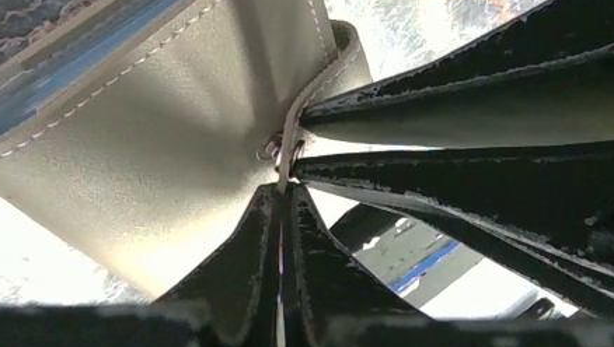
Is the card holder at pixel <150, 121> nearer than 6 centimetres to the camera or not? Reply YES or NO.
NO
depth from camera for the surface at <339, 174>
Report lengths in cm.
13.0 centimetres
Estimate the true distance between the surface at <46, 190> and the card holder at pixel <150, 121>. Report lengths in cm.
2.3 centimetres
